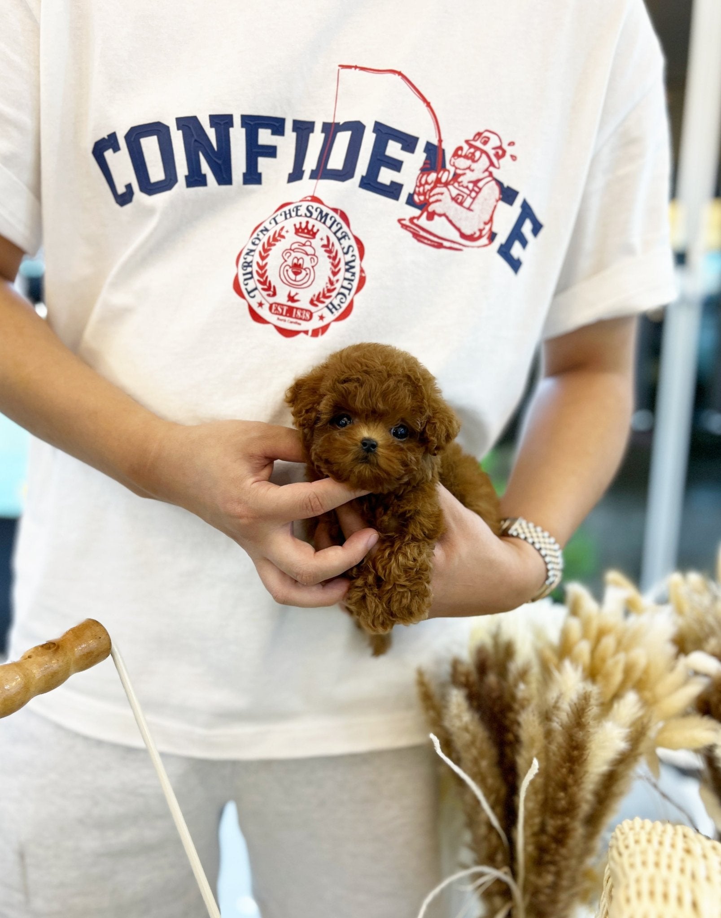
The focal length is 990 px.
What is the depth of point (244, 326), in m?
0.728
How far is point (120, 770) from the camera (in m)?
0.778
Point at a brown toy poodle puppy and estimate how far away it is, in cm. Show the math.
Pixel: (391, 463)
Opposite edges: (364, 344), (416, 620)
Size in the image = √((416 − 364)² + (620 − 344)²) = 281 px
True size ≈ 18.6 cm
Depth = focal length × true size ÷ size in the image = 990 × 18.6 ÷ 281 = 65.5 cm
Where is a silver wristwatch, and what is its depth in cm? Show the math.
Pixel: (541, 547)
Opposite edges: (517, 517), (558, 583)
Size in the image = √((558 − 517)² + (583 − 517)²) = 78 px
True size ≈ 6.4 cm
Depth = focal length × true size ÷ size in the image = 990 × 6.4 ÷ 78 = 81.2 cm
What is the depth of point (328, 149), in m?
0.719
